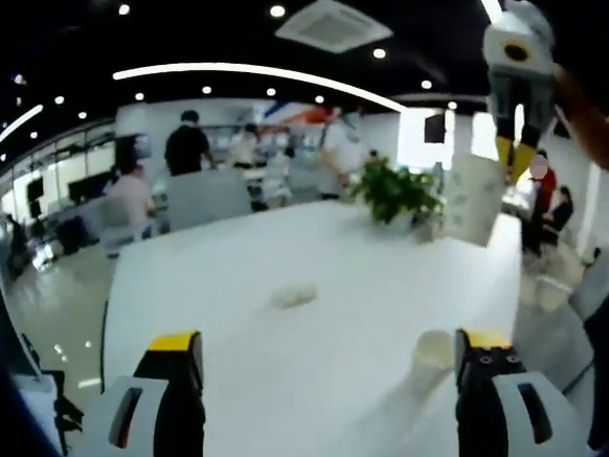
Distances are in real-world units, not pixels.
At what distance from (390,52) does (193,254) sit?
3949 millimetres

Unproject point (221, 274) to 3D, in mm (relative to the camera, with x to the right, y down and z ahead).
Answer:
(-243, 131, 608)

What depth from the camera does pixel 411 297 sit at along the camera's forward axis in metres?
0.492

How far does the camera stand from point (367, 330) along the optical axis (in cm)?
40.0

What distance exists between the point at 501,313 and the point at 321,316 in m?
0.474

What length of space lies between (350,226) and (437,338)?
0.764 meters

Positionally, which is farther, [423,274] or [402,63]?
[402,63]

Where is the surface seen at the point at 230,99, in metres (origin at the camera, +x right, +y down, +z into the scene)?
(-1.784, -3.022, 4.423)

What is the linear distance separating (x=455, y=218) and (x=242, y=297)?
48.2cm

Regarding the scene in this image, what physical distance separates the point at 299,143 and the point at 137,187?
134.11 inches

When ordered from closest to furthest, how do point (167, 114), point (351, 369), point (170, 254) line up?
point (351, 369)
point (170, 254)
point (167, 114)

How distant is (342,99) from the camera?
19.515 feet

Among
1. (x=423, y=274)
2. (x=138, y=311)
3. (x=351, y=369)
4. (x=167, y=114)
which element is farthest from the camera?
(x=167, y=114)

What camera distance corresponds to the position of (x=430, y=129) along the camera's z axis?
6.217 feet

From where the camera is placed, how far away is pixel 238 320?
0.435 meters

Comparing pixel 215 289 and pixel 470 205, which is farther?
pixel 215 289

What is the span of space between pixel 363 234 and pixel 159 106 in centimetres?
508.7

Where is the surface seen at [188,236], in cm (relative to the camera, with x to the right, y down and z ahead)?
(-50.7, 3.2, 88.4)

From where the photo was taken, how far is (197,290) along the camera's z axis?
0.531 meters

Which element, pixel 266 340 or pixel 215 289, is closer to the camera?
pixel 266 340

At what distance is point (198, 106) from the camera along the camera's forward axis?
4049 millimetres

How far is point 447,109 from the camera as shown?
4.193m

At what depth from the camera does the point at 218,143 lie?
14.870 ft
